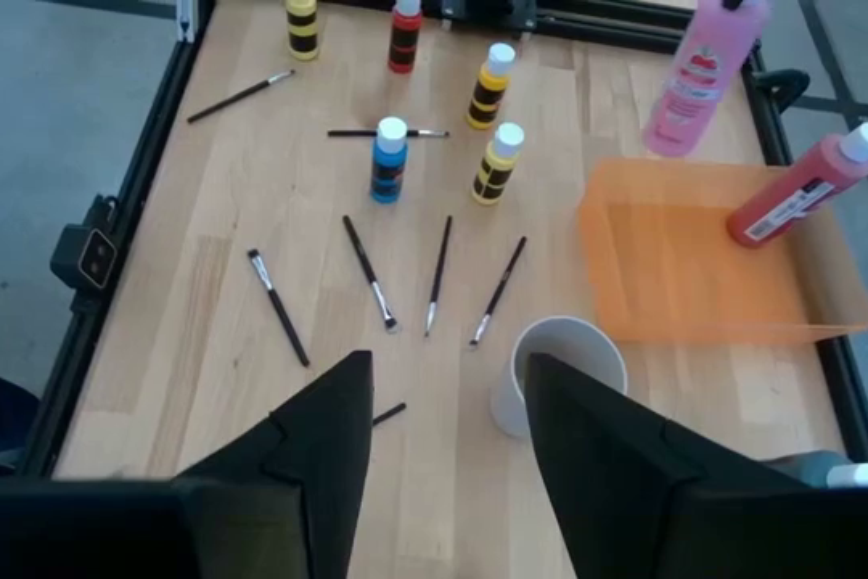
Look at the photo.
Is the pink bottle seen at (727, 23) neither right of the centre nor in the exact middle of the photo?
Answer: no
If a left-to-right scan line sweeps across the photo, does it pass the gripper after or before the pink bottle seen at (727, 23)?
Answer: before
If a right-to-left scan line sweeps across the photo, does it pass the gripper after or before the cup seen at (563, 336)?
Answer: after
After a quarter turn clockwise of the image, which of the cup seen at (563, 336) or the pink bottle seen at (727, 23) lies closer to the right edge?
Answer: the pink bottle
